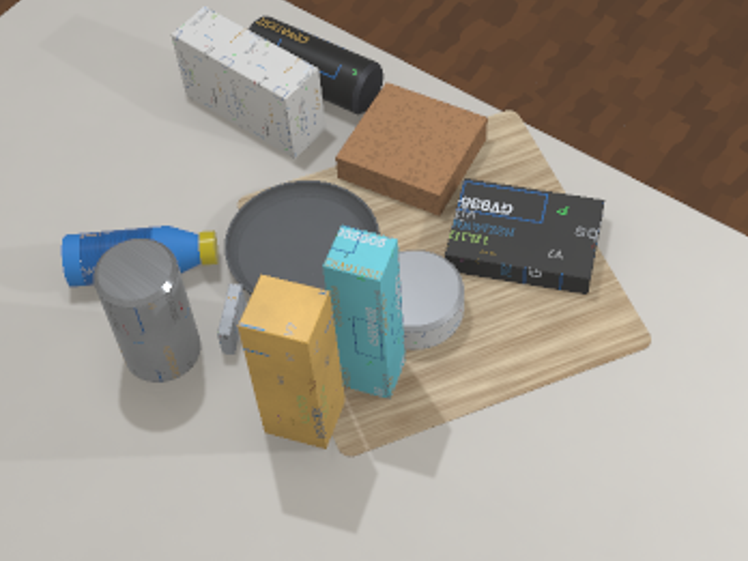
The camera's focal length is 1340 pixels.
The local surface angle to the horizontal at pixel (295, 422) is 90°.
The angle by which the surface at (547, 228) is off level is 0°.
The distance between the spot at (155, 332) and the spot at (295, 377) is 0.14m.
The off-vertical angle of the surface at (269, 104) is 1°.
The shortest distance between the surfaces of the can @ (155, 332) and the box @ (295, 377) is 0.08m.
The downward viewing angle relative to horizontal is 55°.
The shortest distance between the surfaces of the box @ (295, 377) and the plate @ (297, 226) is 0.07m.
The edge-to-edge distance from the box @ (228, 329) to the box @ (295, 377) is 0.05m.
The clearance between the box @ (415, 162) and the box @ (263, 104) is 0.04m.
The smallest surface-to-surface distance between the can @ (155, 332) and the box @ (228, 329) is 0.02m.
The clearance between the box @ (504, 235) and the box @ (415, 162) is 0.01m.
